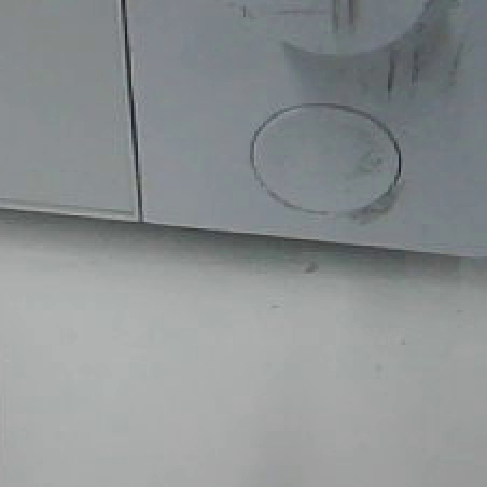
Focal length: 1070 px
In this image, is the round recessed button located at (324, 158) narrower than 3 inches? yep
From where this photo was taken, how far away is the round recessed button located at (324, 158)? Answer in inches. 10.0
